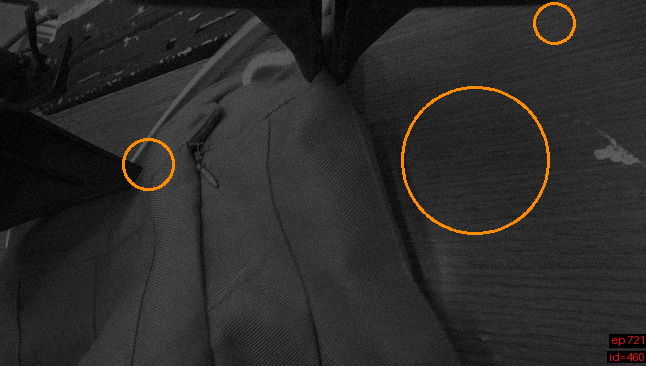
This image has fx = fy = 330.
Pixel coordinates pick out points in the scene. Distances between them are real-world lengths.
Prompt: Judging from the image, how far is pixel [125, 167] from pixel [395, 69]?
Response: 6.8 inches

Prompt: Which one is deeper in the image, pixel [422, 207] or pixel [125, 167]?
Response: pixel [125, 167]

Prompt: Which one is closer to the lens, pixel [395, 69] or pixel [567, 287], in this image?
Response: pixel [567, 287]

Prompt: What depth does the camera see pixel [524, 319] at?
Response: 4.2 inches

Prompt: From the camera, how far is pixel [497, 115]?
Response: 5.4 inches

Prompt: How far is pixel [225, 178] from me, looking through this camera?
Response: 6.9 inches

